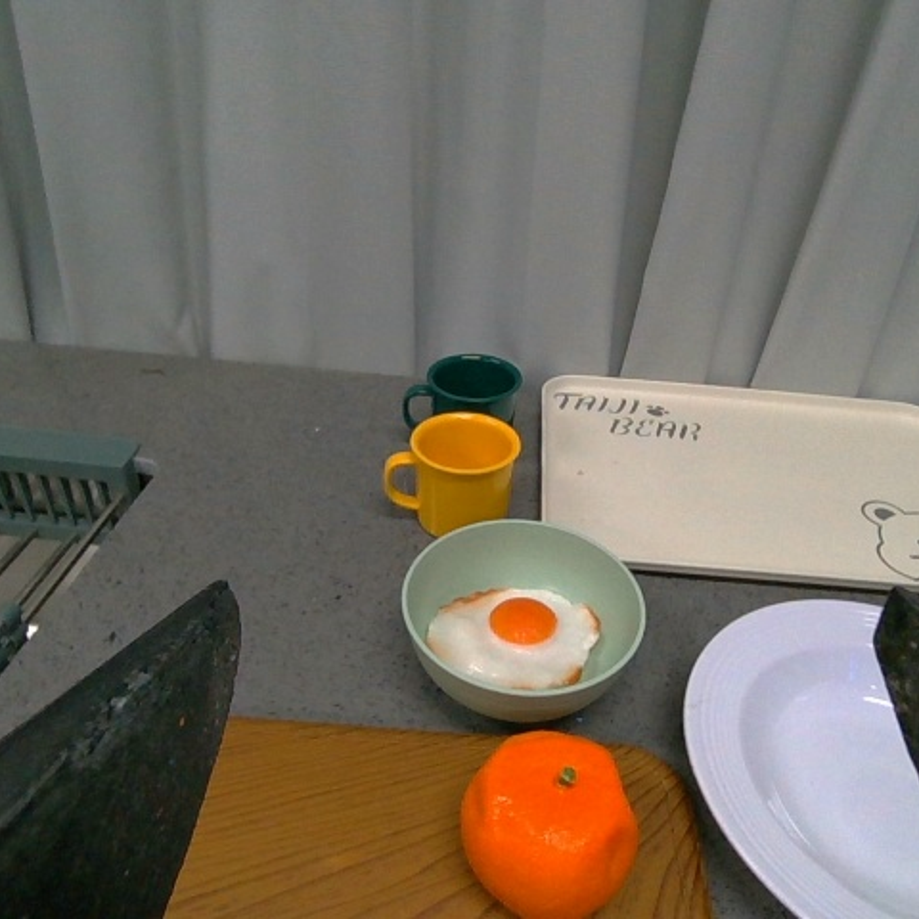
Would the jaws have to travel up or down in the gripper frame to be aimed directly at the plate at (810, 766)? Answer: Down
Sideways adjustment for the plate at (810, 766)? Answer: Right: 6.6 in
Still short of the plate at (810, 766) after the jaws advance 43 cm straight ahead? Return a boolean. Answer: False
